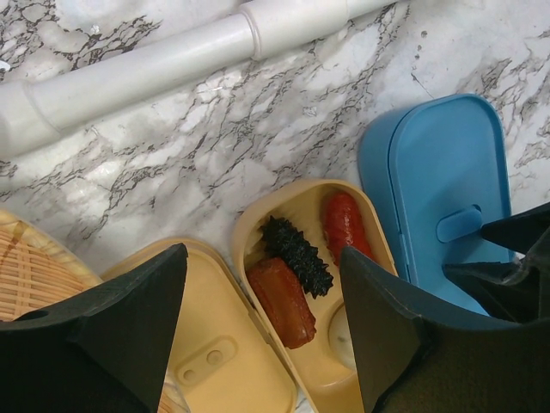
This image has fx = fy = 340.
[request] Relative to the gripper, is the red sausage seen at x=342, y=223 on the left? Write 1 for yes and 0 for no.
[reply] 0
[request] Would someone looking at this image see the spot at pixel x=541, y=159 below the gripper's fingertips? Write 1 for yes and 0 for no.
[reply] 0
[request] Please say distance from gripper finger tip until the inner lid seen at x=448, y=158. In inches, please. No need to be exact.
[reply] ~7 in
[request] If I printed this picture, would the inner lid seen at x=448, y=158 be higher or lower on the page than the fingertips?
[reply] higher
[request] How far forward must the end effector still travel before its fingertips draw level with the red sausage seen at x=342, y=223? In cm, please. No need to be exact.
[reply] ~7 cm
